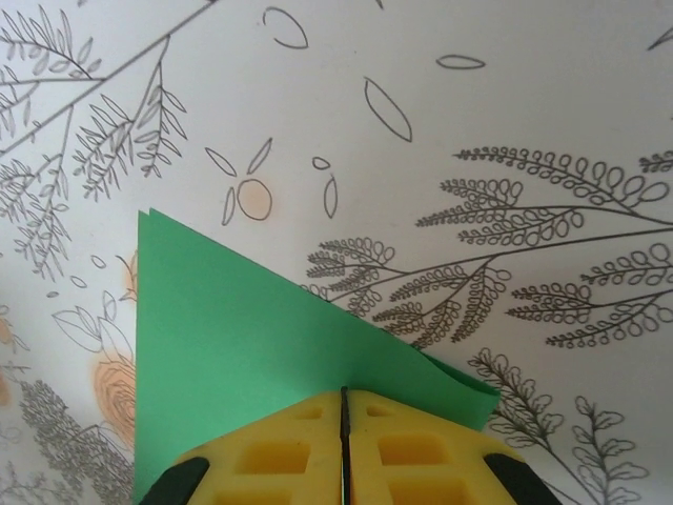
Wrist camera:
**Report the point-to-point distance between the surface at (165, 463) and the surface at (382, 466). In centimetres, please. Leave out the unit.**
11

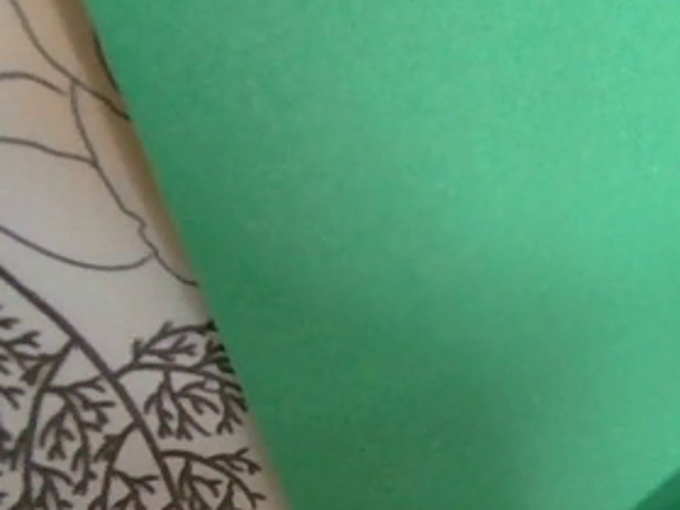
**Report the point-to-point distance between the surface at (676, 220) and the surface at (193, 469). In centimetres, please. Leave out the unit.**
5

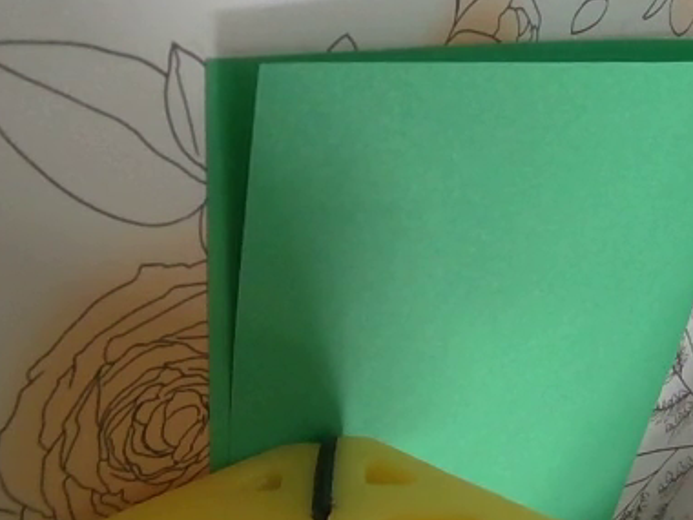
**Report the point-to-point distance between the surface at (301, 267) and the surface at (580, 345). In centimetres, please. Leave out the unit.**
6

